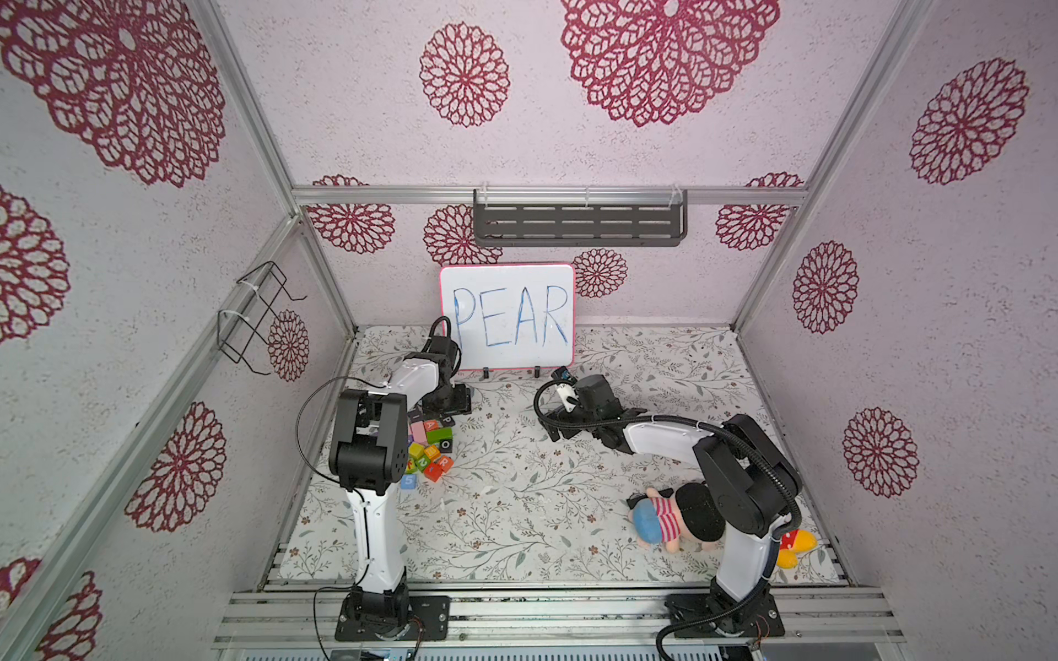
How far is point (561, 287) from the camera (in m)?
1.062
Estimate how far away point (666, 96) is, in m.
0.808
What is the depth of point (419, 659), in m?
0.721
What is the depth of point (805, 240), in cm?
100.6
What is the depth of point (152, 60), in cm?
61.4
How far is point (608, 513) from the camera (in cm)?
88.7
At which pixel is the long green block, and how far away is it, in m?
(434, 436), 0.995 m
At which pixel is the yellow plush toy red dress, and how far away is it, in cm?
(794, 542), 79.4 cm
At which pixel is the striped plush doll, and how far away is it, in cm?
(684, 517), 80.6 cm
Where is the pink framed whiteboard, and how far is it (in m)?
(503, 317), 1.070 m
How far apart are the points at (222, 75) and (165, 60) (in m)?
0.122
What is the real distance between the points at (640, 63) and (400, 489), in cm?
99.0
